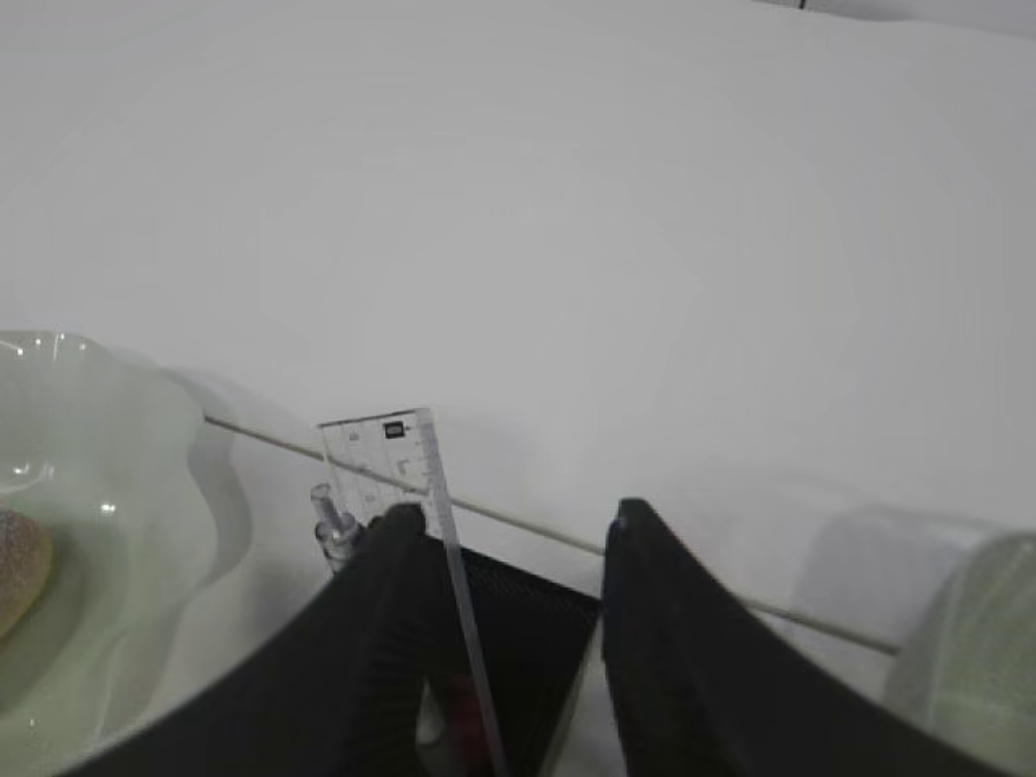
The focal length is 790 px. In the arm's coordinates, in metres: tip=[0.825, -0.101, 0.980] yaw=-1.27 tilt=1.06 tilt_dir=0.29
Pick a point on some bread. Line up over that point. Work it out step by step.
Bread: pixel (26, 554)
Spot straight below the gripper: (494, 767)
Error right in the picture ≈ -0.177 m
Error up in the picture ≈ 0.071 m
Picture right, in the arm's axes = (cos(yaw), sin(yaw)) = (cos(-1.27), sin(-1.27)) = (0.296, -0.955)
Picture up, in the arm's axes = (-sin(yaw), cos(yaw)) = (0.955, 0.296)
Move = error right × picture right + error up × picture up = -0.177 × (0.296, -0.955) + 0.071 × (0.955, 0.296) = (0.015, 0.190) m
Goal = tip + move = (0.825, -0.101) + (0.015, 0.190) = (0.840, 0.089) m
Length of the move = √(0.015² + 0.190²) = 0.191 m
Lined up already (within 0.02 m)? 0.191 ≥ 0.02, so no
